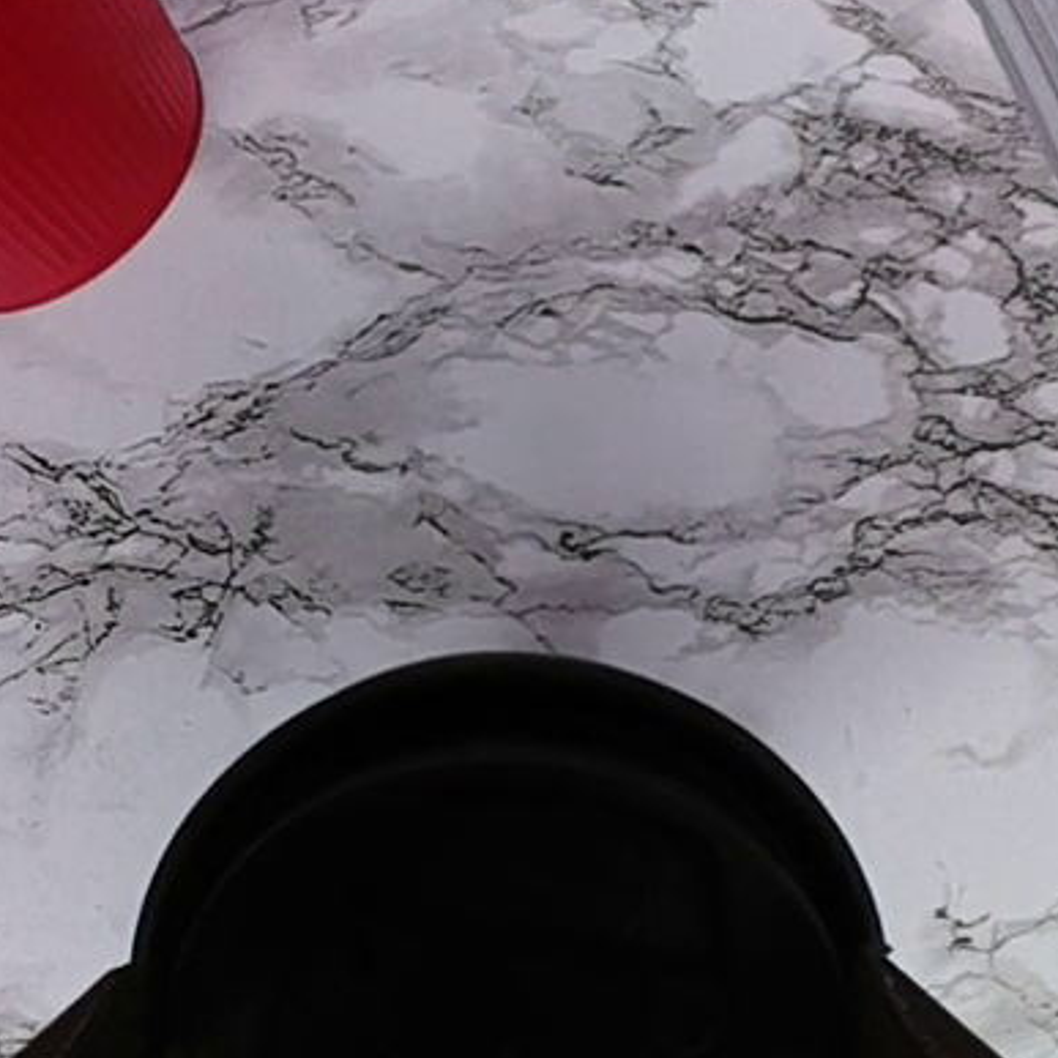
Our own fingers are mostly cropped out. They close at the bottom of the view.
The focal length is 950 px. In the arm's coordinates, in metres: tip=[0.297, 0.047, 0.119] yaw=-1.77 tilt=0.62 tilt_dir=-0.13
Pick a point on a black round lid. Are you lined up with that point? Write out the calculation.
Black round lid: at (504, 936)
Spot straight below the gripper: (496, 1025)
Error right in the picture ≈ 0.000 m
Error up in the picture ≈ 0.013 m
Picture right, in the arm's axes = (cos(yaw), sin(yaw)) = (cos(-1.77), sin(-1.77)) = (-0.198, -0.980)
Picture up, in the arm's axes = (-sin(yaw), cos(yaw)) = (0.980, -0.198)
Move = error right * picture right + error up * picture up = 0.000 * (-0.198, -0.980) + 0.013 * (0.980, -0.198) = (0.013, -0.003) m
Goal = tip + move = (0.297, 0.047) + (0.013, -0.003) = (0.310, 0.044) m
Length of the move = sqrt(0.013^2 + (-0.003)^2) = 0.013 m
Lined up (within 0.02 m)? 0.013 < 0.02, so yes
